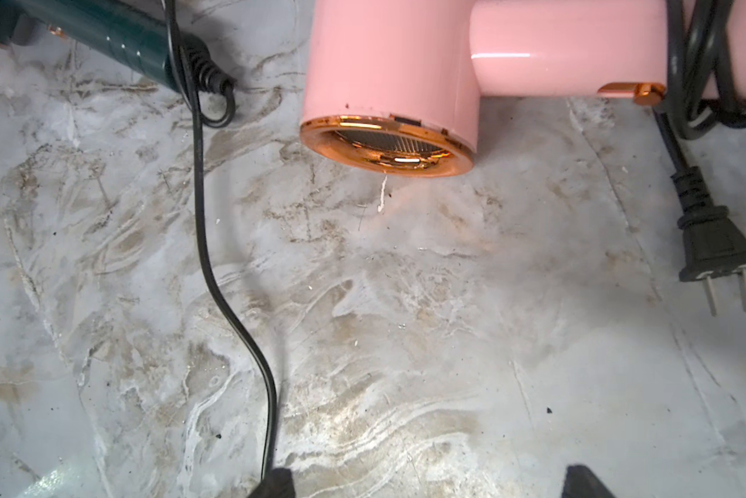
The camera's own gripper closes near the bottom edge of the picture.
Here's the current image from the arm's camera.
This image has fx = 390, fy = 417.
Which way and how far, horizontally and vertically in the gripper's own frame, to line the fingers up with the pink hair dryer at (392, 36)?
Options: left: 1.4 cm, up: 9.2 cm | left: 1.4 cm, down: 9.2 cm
left: 1.4 cm, up: 9.2 cm
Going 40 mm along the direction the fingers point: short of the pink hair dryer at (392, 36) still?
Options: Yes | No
Yes
